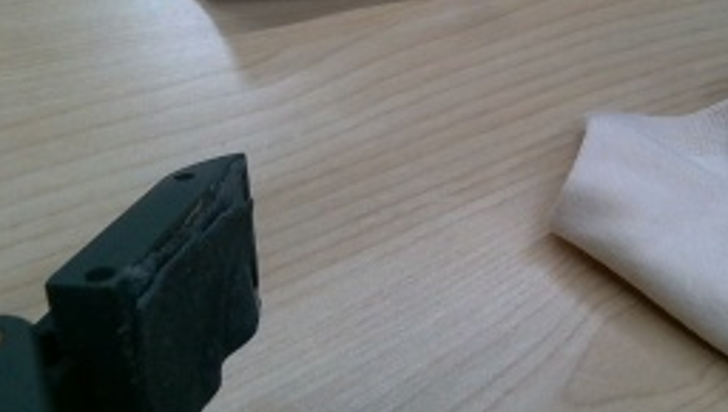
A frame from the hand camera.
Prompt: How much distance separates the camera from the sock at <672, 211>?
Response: roughly 14.8cm

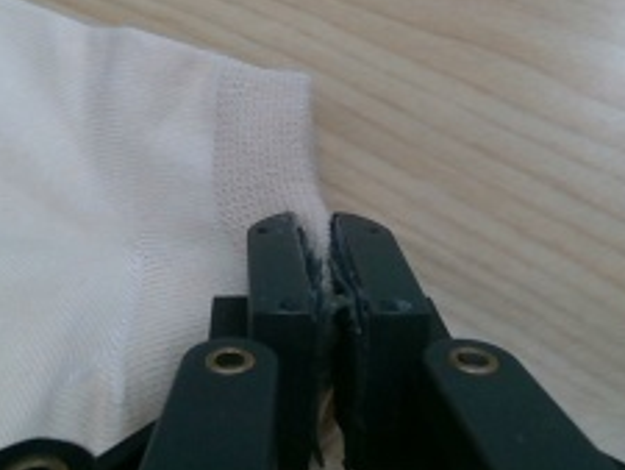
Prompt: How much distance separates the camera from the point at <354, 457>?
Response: roughly 7.9cm

